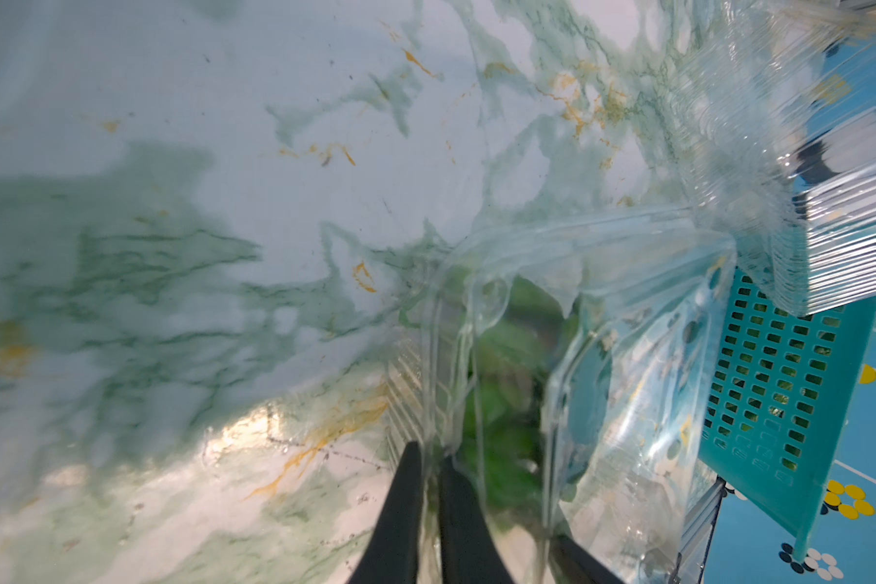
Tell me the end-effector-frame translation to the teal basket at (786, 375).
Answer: Right 28.9 cm; down 9.9 cm; forward 13.5 cm
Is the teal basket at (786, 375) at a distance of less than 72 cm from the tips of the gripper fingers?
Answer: Yes
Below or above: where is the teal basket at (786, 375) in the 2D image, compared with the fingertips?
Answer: Above
